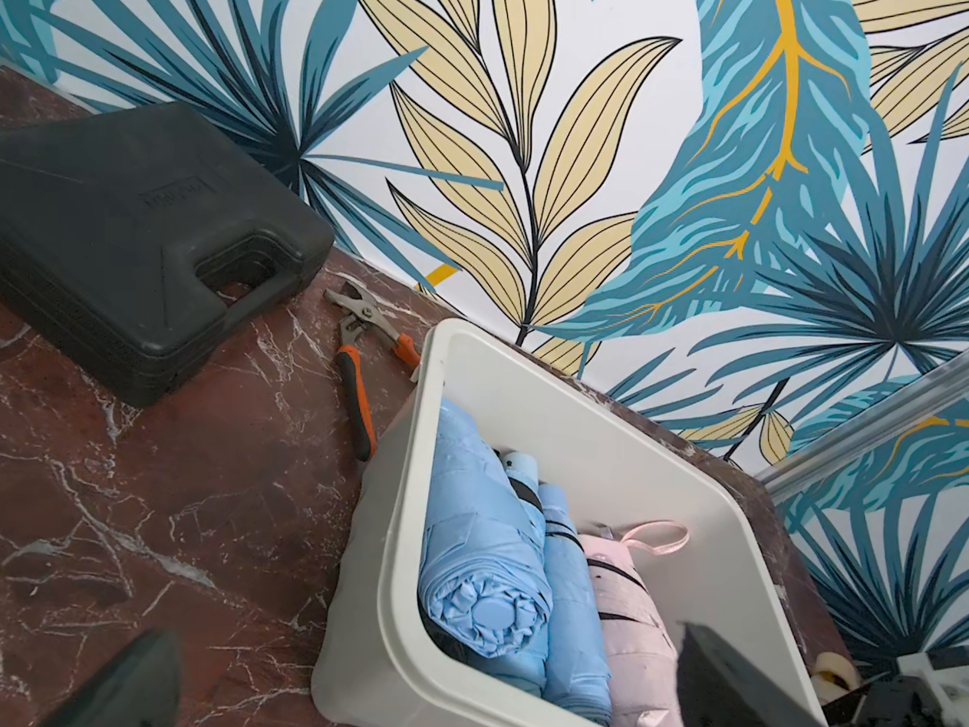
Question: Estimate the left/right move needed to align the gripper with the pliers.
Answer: Left: 63 millimeters

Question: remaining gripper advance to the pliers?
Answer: 426 millimeters

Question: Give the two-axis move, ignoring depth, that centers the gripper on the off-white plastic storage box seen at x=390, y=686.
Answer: Left: 13 millimeters, down: 123 millimeters

